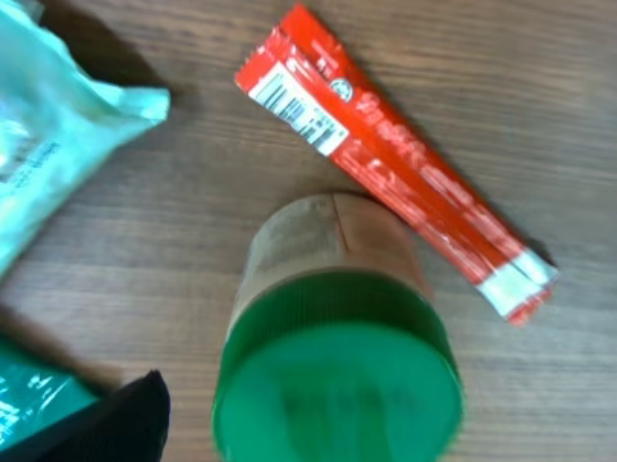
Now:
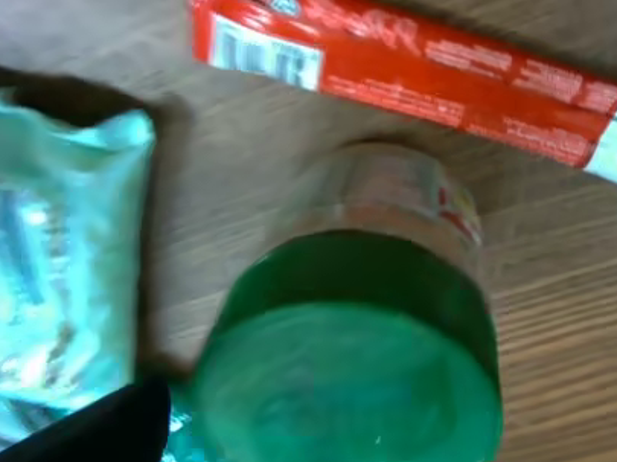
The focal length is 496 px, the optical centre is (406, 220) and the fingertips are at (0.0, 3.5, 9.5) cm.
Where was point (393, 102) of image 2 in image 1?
[379, 191]
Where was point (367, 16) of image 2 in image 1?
[396, 128]
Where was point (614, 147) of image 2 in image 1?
[501, 279]
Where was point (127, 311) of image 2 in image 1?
[14, 256]
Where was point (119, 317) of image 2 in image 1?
[6, 260]
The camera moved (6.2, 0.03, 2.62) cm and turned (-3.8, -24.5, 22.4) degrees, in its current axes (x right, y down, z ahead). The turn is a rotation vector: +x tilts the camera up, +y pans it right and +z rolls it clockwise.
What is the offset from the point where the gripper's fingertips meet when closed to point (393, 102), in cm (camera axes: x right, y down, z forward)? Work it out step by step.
In image 1: (379, 191)
Lens distortion: small
With the camera's turn undone = (379, 191) rotated by (3.8, 24.5, -22.4) degrees = (578, 125)
Disparity in x = 578 − 393 = 185 px
Pixels from centre = 578 − 406 = 172 px
Depth = (focal length × move right − pixels from centre × move ahead) ÷ disparity = (496 × 6.2 − 172 × 2.62) ÷ 185 = (3075.2 − 450.64) ÷ 185 = 2624.56 ÷ 185 = 14.2 cm
Right of the camera = (x − centre x) × depth ÷ focal length = (393 − 406) × 14.2 ÷ 496 = -0.4 cm
Down from the camera = (y − centre y) × depth ÷ focal length = (102 − 220) × 14.2 ÷ 496 = -3.4 cm
Offset = (right, down, depth) − fingertips = (-0.4, -3.4, 14.2) − (0.0, 3.5, 9.5) = (-0.4, -6.9, 4.7) cm
Would closing now pinch that exact spot? no
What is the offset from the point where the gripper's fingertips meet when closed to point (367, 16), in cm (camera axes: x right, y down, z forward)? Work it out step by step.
In image 1: (396, 128)
Lens distortion: small
With the camera's turn undone = (396, 128) rotated by (3.8, 24.5, -22.4) degrees = (569, 54)
Disparity in x = 569 − 367 = 202 px
Pixels from centre = 569 − 406 = 163 px
Depth = (focal length × move right − pixels from centre × move ahead) ÷ disparity = (496 × 6.2 − 163 × 2.62) ÷ 202 = (3075.2 − 427.06) ÷ 202 = 2648.14 ÷ 202 = 13.1 cm
Right of the camera = (x − centre x) × depth ÷ focal length = (367 − 406) × 13.1 ÷ 496 = -1.0 cm
Down from the camera = (y − centre y) × depth ÷ focal length = (16 − 220) × 13.1 ÷ 496 = -5.4 cm
Offset = (right, down, depth) − fingertips = (-1.0, -5.4, 13.1) − (0.0, 3.5, 9.5) = (-1.0, -8.9, 3.6) cm
Would closing now pinch that exact spot? no
